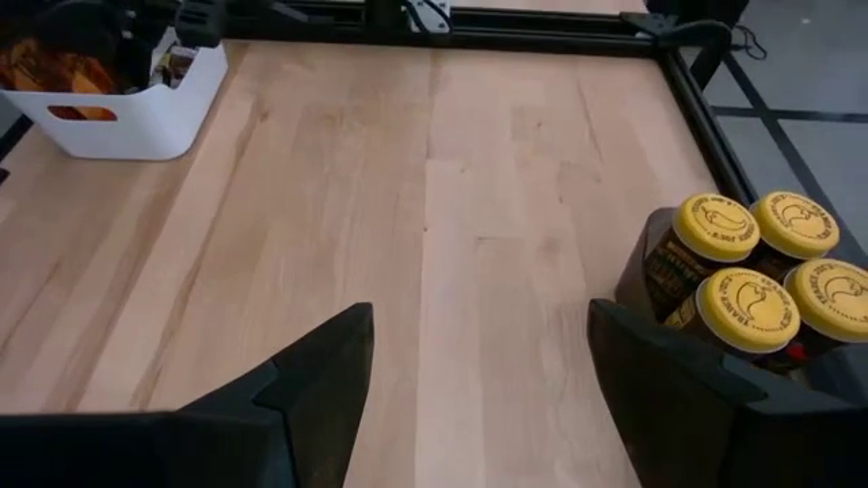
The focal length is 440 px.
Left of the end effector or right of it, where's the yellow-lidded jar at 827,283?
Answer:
Right.
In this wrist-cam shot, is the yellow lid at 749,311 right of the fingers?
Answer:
Yes.
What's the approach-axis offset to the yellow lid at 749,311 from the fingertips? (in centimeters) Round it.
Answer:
About 11 cm.
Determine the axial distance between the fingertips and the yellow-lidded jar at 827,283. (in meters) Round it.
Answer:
About 0.13 m.
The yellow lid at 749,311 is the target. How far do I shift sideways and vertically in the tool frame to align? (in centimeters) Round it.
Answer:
16 cm to the right and 6 cm down.
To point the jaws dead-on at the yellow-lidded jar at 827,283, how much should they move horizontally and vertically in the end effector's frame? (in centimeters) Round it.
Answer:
21 cm to the right and 5 cm down.
